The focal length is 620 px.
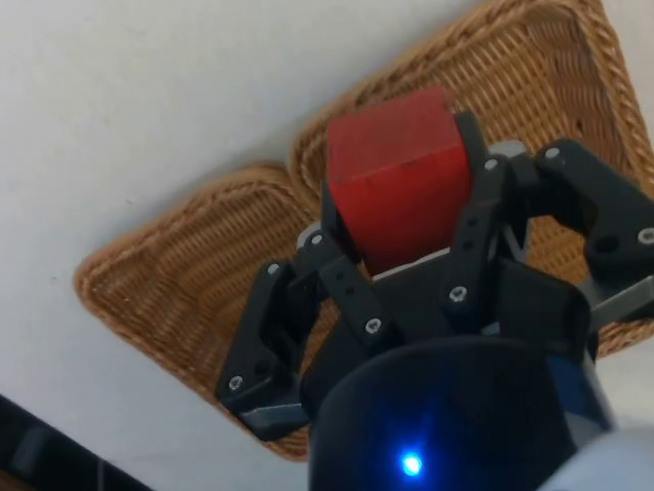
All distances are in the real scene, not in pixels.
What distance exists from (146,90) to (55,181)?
0.365ft

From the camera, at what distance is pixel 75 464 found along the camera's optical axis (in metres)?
1.65

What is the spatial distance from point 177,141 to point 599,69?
277 mm

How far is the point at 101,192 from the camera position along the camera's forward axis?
0.48 metres

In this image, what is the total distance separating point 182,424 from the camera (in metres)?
0.67

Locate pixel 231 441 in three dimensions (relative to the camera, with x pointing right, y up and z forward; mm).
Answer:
(-105, -216, 690)

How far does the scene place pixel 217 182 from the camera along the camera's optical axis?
1.307 ft

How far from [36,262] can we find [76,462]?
4.352 ft

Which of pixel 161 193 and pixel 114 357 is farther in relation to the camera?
pixel 114 357

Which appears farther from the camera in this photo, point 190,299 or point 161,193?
point 190,299

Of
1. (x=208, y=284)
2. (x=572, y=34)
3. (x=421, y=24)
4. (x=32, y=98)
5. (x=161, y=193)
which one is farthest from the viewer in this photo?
(x=208, y=284)

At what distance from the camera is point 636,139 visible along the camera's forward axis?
37.3 cm

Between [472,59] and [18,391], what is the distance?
0.55 metres

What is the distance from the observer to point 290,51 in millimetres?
404

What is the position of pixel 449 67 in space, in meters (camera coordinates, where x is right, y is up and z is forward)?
(0.077, 0.112, 0.396)

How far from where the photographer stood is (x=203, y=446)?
2.293 feet

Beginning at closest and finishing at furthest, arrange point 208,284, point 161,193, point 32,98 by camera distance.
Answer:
1. point 32,98
2. point 161,193
3. point 208,284

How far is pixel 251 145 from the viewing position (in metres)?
0.45

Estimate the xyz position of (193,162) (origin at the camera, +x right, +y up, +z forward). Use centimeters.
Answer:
(-9.8, 6.1, 46.0)

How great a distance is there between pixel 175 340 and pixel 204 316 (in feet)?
0.12

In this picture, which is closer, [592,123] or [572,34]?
[572,34]

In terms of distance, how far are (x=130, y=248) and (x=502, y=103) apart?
0.27m

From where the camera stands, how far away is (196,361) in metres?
0.53
